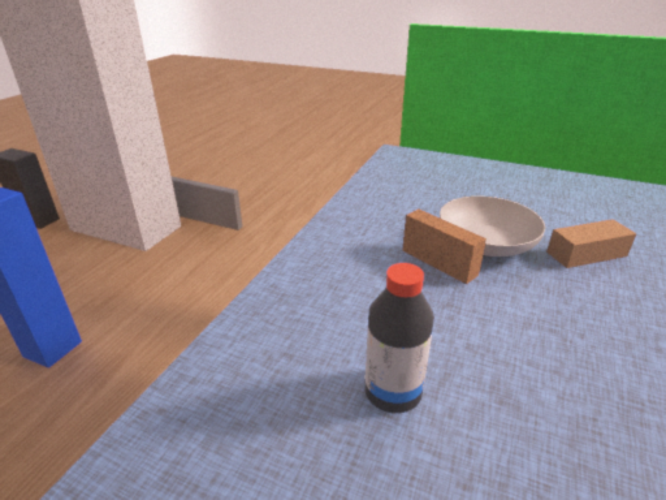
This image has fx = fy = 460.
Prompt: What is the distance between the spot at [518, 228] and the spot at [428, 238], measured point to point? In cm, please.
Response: 16.9

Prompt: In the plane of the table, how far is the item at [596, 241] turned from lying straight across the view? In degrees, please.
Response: 16

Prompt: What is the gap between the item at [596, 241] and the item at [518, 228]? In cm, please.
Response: 1.1

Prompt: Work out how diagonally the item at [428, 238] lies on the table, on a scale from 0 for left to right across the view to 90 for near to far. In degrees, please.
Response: 47

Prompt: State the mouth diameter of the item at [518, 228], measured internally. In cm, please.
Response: 14.2

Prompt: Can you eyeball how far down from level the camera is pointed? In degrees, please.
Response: 33

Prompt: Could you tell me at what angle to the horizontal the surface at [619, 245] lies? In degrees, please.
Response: 90

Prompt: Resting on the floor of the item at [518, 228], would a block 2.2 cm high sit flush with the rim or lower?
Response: yes

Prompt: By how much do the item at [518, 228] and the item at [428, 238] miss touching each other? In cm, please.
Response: 0.9

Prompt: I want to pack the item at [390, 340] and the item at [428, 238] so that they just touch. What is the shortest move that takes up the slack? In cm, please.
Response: 17.5

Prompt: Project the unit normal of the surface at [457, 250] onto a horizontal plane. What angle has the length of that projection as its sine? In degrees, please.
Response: 90

